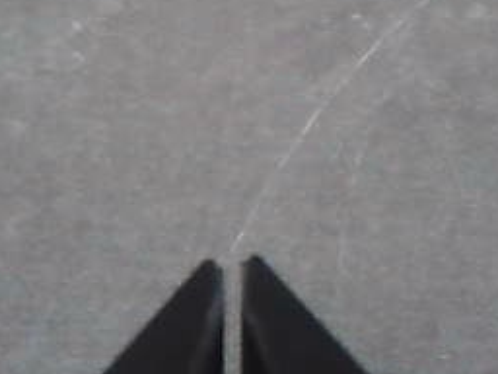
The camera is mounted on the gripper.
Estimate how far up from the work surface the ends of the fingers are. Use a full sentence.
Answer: The fingertips are 4.7 in off the work surface.
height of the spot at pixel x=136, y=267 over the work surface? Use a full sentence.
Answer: The spot at pixel x=136, y=267 is 0.0 in above the work surface.
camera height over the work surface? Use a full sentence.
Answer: The camera is 8.3 in above the work surface.
